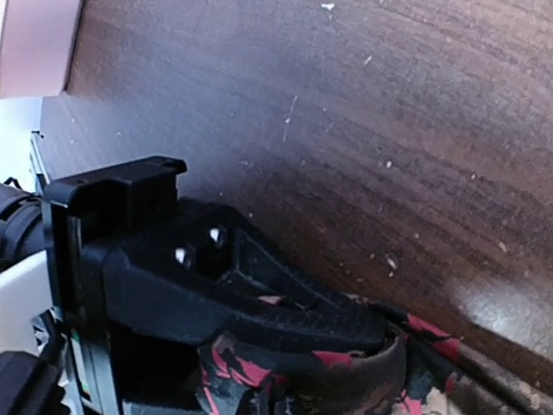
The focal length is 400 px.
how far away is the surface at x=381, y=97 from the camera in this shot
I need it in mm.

About 116 mm

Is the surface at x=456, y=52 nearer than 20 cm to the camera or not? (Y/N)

Y

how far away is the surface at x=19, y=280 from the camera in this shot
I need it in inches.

About 4.5 in

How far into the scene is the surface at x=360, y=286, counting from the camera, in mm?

About 129 mm

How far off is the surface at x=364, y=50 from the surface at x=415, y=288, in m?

About 0.075 m

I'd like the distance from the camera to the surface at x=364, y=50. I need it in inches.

About 4.6 in

